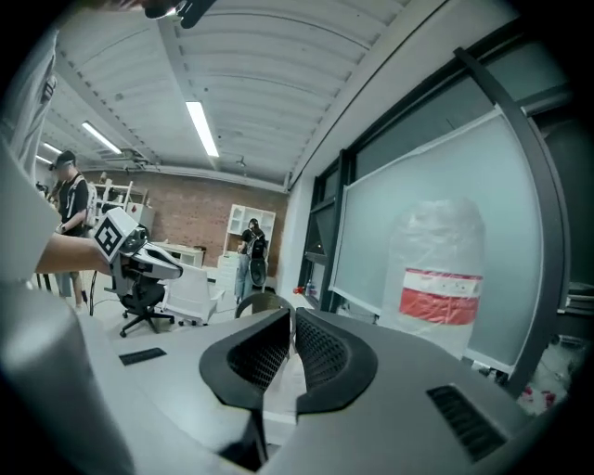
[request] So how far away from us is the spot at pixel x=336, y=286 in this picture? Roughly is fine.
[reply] 5 feet.
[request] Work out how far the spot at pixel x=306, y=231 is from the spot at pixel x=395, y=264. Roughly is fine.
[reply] 7 feet.
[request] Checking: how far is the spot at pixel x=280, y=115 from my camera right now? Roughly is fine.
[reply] 5 feet.
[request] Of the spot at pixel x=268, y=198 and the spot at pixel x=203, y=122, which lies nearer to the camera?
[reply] The spot at pixel x=203, y=122.
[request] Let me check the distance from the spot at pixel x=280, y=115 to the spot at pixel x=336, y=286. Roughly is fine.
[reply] 7 feet.
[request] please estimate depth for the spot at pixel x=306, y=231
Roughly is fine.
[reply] 8 feet.
